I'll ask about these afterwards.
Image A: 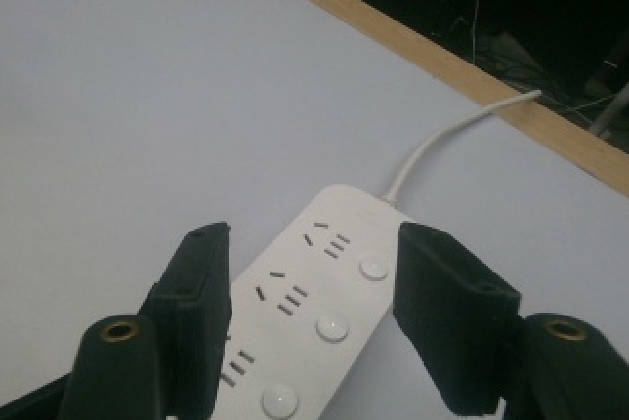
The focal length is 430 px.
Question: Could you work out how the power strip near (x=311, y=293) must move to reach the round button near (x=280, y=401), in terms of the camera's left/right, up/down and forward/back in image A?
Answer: Left: 16 mm; down: 38 mm; back: 34 mm.

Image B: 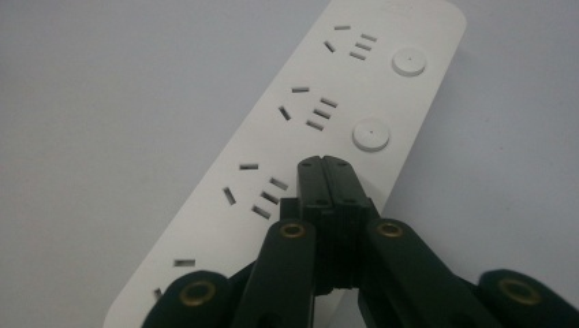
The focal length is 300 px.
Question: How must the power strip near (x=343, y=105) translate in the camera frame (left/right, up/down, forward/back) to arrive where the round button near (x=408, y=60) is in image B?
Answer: Right: 30 mm; up: 21 mm; forward: 6 mm.

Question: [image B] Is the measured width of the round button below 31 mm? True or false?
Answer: True.

